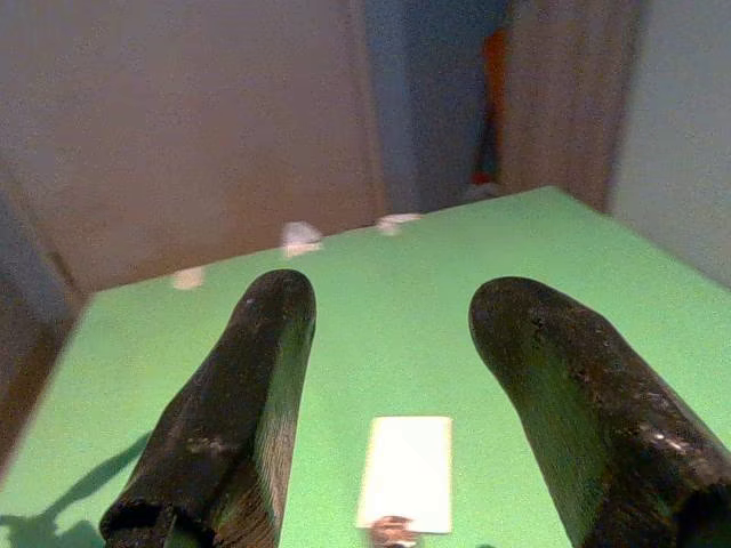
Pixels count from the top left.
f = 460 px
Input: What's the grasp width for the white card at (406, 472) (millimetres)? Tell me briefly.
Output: The white card at (406, 472): about 54 mm.
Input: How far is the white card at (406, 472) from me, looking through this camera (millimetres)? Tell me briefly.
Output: 278 mm or so.
